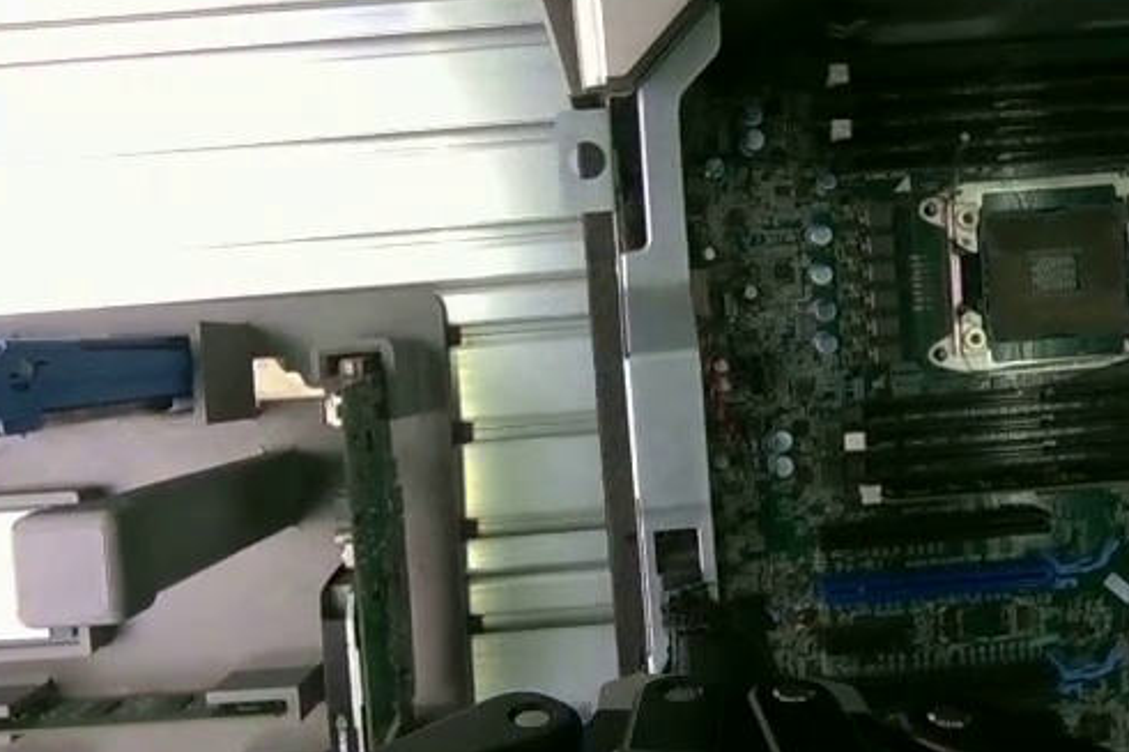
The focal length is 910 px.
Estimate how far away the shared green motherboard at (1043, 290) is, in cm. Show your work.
Physical size ≈ 26.1 cm
Opposite edges: (1043, 44), (1043, 709)
Size in pixels = 709 - 44 = 665 px
Distance from the camera = focal length × physical size / size in pixels = 910 × 26.1 / 665 = 35.7 cm
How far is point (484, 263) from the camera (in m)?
0.367
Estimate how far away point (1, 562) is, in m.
0.346
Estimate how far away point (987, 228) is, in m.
0.349
